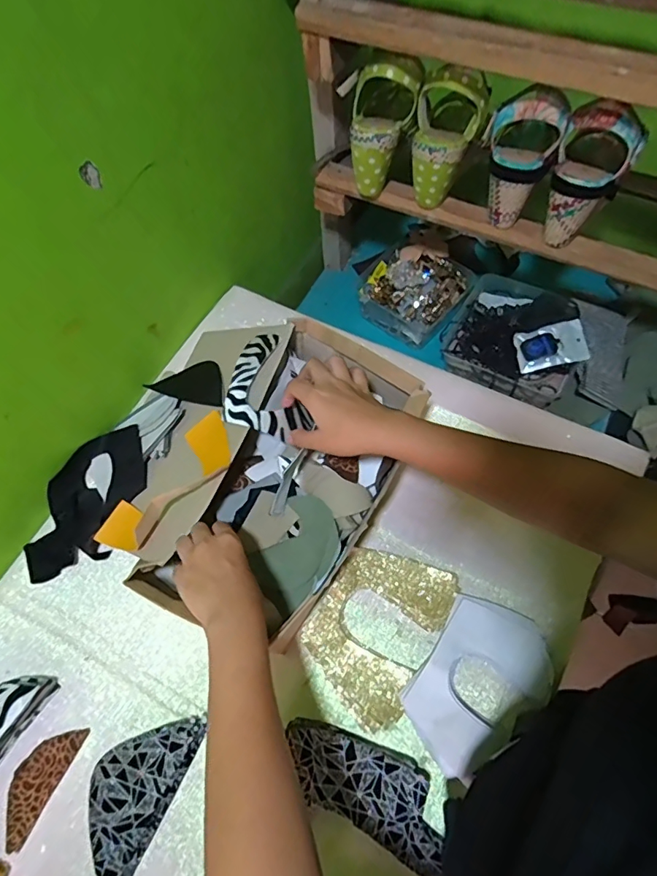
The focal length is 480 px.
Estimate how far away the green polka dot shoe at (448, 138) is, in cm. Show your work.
Edges: (463, 67), (427, 209)
Real size across the view: about 17.8 cm
Apparent size = sqrt((463 - 427)^2 + (209 - 67)^2) = 146 px
Distance from the camera = focal length * real size / apparent size = 480 * 17.8 / 146 = 58.5 cm
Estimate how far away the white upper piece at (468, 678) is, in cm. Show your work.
Edges: (532, 621), (443, 775)
Real size across the view: about 18.0 cm
Apparent size = sqrt((532 - 443)^2 + (775 - 621)^2) = 178 px
Distance from the camera = focal length * real size / apparent size = 480 * 18.0 / 178 = 48.5 cm
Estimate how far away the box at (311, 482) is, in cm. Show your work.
Edges: (358, 343), (190, 621)
Real size across the view: about 36.9 cm
Apparent size = sqrt((358 - 190)^2 + (621 - 343)^2) = 325 px
Distance from the camera = focal length * real size / apparent size = 480 * 36.9 / 325 = 54.5 cm
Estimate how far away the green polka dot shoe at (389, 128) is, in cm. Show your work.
Edges: (399, 54), (361, 197)
Real size across the view: about 18.2 cm
Apparent size = sqrt((399 - 361)^2 + (197 - 54)^2) = 148 px
Distance from the camera = focal length * real size / apparent size = 480 * 18.2 / 148 = 59.0 cm
